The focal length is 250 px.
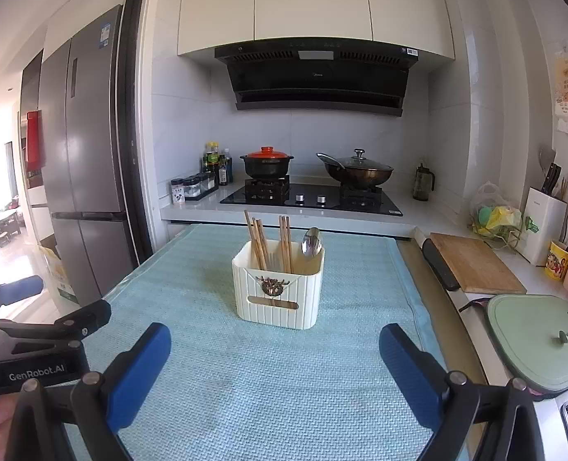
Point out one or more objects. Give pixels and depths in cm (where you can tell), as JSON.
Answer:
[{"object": "green lid", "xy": [541, 341]}, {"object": "knife block", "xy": [543, 226]}, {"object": "wooden cutting board", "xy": [476, 263], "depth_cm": 52.3}]

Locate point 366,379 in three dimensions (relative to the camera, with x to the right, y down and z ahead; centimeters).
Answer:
(13.6, 23.6, 34.1)

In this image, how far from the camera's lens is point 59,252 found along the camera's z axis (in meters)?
1.24

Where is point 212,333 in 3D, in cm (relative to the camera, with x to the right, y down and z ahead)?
(-13.5, 19.4, 43.9)

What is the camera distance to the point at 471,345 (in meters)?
0.37

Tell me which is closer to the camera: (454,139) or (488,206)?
(488,206)

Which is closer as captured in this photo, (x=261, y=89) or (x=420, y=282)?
(x=420, y=282)

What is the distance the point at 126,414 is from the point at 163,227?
41.99 inches

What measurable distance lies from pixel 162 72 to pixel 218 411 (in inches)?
46.52

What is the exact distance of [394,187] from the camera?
4.355 feet

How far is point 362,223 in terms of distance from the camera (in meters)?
0.86

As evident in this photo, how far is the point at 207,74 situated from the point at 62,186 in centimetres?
105.4

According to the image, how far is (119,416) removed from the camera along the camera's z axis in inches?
2.13

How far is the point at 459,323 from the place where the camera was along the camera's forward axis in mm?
439

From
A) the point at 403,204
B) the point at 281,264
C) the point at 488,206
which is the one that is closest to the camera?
the point at 281,264

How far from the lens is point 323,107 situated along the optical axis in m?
1.19

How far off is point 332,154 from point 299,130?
22.6cm

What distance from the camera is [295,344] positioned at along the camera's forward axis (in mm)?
417
